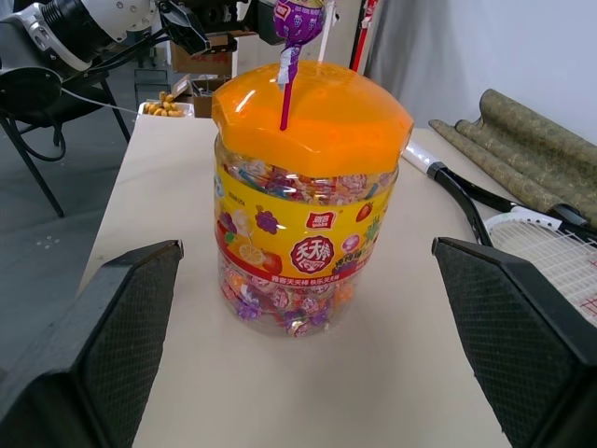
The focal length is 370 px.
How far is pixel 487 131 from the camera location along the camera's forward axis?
76.0 centimetres

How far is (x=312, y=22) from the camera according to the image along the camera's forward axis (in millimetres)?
182

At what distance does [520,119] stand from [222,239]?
68.0 centimetres

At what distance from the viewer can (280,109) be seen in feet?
0.762

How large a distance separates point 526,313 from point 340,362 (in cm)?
28.2

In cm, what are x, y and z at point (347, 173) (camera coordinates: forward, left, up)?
(23.7, -3.6, 3.3)

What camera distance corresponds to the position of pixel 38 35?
300 mm

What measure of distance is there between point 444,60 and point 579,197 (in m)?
0.611

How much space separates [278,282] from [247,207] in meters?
0.069

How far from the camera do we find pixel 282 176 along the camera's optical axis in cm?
24.0

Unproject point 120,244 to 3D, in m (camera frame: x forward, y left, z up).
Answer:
(0.407, 0.189, -0.023)

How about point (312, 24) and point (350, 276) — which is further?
point (350, 276)

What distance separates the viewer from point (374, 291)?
39.6 centimetres

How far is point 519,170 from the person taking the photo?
0.657 m

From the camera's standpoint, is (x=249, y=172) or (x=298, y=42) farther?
(x=249, y=172)

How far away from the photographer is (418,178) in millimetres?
616

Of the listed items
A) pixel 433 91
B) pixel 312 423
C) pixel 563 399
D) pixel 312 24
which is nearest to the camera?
pixel 563 399

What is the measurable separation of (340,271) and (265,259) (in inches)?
2.46

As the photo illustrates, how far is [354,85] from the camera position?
26.0cm

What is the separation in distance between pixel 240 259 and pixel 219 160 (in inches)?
3.24

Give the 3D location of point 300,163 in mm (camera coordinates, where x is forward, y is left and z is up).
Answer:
(230, -6, 37)

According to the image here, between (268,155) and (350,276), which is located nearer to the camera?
(268,155)

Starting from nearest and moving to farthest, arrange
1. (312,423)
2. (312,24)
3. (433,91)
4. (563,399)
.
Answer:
(563,399) < (312,24) < (312,423) < (433,91)
